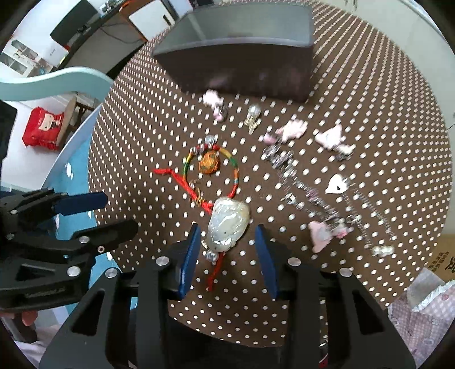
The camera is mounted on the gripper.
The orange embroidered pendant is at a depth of 5.6 in.
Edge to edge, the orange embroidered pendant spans 0.7 in.
